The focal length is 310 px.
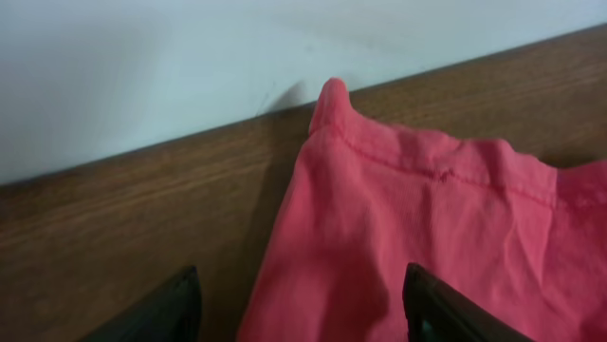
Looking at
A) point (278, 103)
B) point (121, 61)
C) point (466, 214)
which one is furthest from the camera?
point (278, 103)

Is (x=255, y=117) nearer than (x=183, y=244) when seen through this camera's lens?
No

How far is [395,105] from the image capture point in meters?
0.152

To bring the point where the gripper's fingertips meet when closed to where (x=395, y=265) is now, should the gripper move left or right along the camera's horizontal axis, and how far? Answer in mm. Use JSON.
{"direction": "right", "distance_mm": 35}

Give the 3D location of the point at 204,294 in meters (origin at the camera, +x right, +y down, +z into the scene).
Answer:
(-0.035, 0.044, 0.109)

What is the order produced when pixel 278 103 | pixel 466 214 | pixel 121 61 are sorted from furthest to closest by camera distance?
1. pixel 278 103
2. pixel 466 214
3. pixel 121 61

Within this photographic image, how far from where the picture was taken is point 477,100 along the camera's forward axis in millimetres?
156

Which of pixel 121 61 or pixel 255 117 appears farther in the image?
pixel 255 117

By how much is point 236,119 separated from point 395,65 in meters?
0.082

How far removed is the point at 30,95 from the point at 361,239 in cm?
12.3

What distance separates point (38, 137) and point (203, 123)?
0.195 ft

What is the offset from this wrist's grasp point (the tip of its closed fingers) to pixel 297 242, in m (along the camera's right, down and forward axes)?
(-0.001, -0.007, 0.021)

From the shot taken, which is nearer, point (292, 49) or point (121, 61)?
point (121, 61)

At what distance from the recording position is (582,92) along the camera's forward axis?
0.534 feet

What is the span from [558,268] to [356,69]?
0.383ft

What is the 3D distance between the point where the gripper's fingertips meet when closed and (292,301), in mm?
16

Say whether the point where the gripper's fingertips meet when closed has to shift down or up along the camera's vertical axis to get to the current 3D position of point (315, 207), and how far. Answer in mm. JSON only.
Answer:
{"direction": "up", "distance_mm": 20}

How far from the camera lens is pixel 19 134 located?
0.109 meters

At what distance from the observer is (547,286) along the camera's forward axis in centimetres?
11.5

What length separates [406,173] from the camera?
0.429 feet

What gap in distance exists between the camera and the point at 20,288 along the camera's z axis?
106mm

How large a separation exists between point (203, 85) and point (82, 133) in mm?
50

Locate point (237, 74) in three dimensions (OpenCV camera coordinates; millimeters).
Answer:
(-27, -39, 124)

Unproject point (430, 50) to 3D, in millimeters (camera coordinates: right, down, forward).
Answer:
(64, -61, 154)

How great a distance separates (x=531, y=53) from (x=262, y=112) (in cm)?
15.8

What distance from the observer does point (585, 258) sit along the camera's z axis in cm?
12.0

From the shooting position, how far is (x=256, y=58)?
0.121 m
